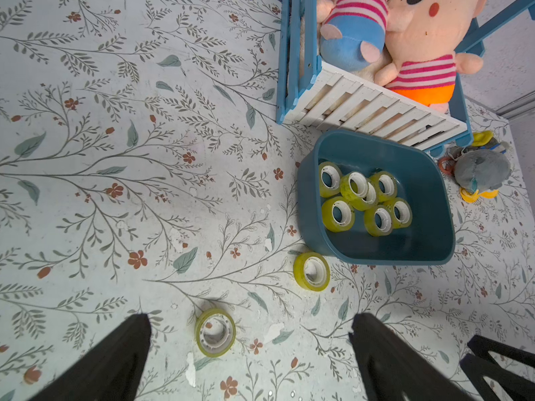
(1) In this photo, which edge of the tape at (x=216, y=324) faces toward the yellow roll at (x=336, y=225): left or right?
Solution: Right.
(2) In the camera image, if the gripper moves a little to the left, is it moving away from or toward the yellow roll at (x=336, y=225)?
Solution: Away from.
